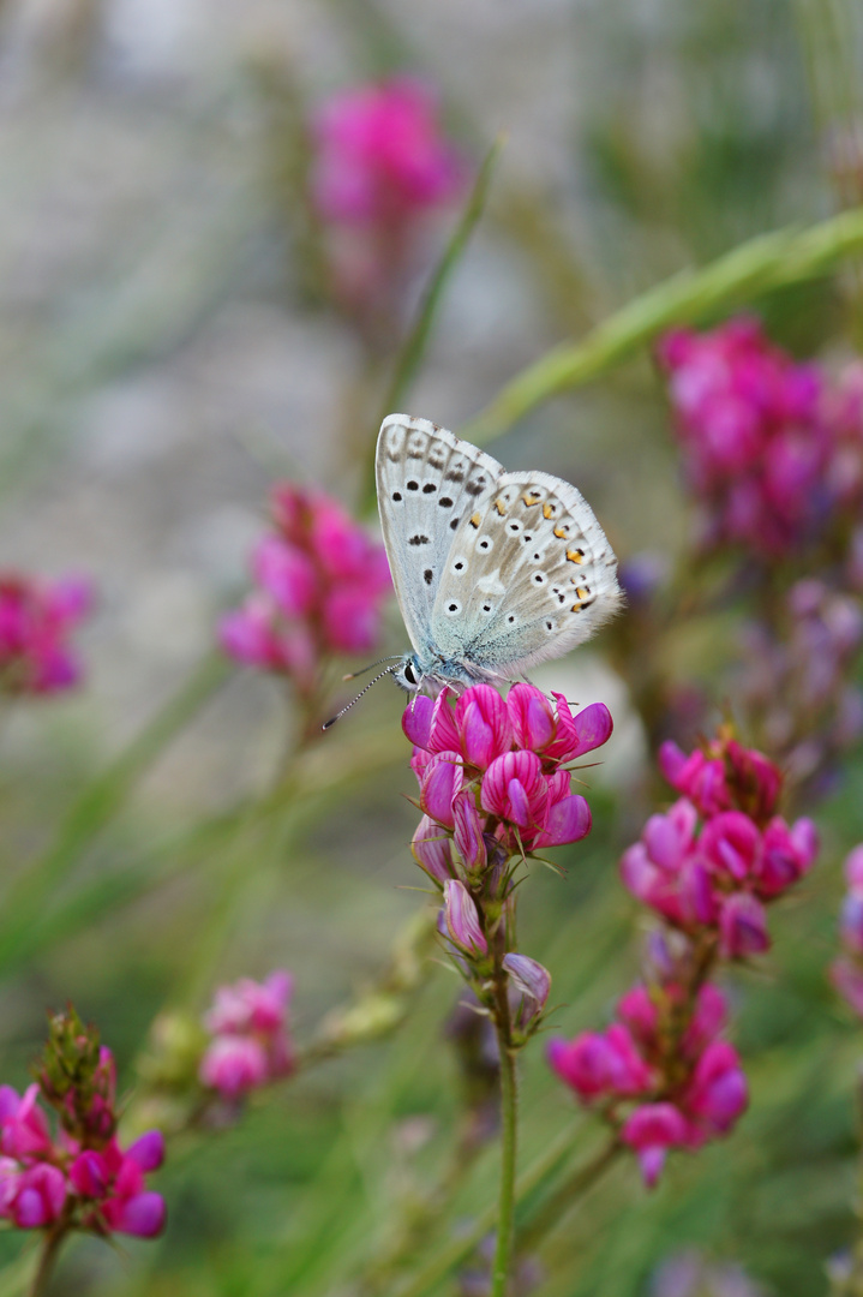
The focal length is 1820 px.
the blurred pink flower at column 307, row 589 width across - 0.5 inches.
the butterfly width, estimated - 0.7 inches.
